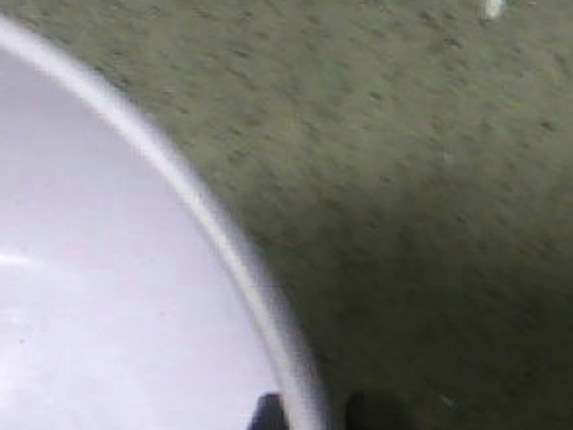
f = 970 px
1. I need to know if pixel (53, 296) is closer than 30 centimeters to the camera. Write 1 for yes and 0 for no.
1
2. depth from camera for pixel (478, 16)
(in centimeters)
approx. 35.3 centimeters
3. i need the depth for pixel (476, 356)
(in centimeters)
approx. 30.7 centimeters
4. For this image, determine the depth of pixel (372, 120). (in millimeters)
approx. 341 millimeters
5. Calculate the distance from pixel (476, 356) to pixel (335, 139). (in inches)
approx. 3.5 inches
